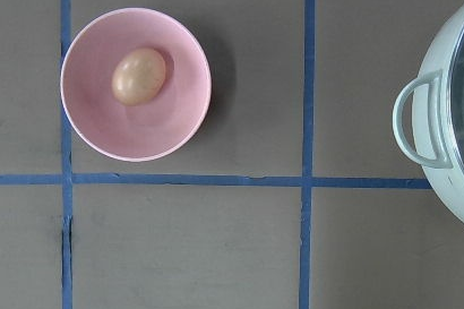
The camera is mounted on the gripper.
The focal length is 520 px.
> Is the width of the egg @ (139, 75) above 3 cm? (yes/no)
yes
